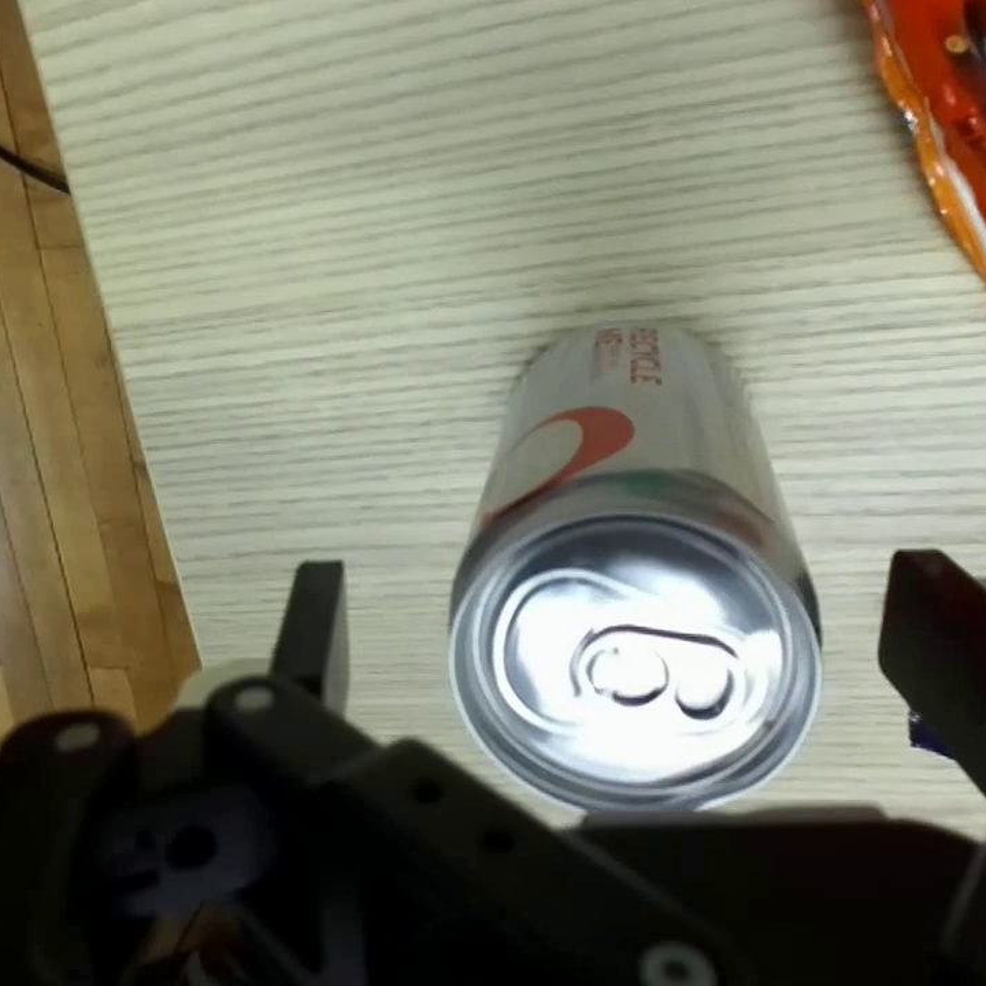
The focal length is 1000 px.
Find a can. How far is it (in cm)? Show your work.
Location: (634, 621)
Opposite edges: (458, 569), (805, 569)
Span in the image = 805 − 458 = 347 px
Actual span ≈ 5.0 cm
Distance from the camera = focal length × actual span / span in the image = 1000 × 5.0 / 347 = 14.4 cm
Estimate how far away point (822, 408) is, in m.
0.23
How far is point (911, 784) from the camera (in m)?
0.27
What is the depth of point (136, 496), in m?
1.15
